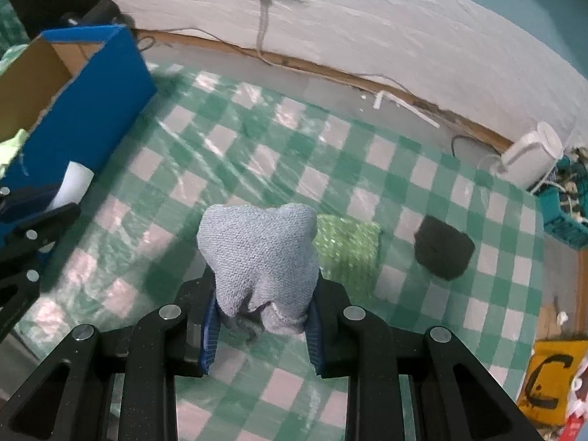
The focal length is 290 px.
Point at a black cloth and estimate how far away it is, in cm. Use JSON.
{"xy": [444, 247], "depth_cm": 23.7}
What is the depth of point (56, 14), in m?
0.733
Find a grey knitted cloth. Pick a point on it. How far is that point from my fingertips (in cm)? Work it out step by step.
Where the fingertips would meet: at (264, 265), depth: about 12.9 cm
Grey knitted cloth: at (260, 257), depth: about 8.8 cm
Ahead = object depth - fingertip depth = 8.8 - 12.9 = -4.1 cm
Right of the fingertips: about -0.2 cm
Down from the fingertips: about -1.4 cm
Straight-line distance = sqrt(ahead^2 + right^2 + down^2) = sqrt((-4.1)^2 + (-0.2)^2 + (-1.4)^2) = 4.3 cm
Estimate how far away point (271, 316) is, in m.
0.091
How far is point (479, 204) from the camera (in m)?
0.289
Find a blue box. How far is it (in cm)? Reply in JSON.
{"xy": [104, 96], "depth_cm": 27.2}
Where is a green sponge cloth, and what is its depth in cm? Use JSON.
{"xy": [347, 252], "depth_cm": 27.4}
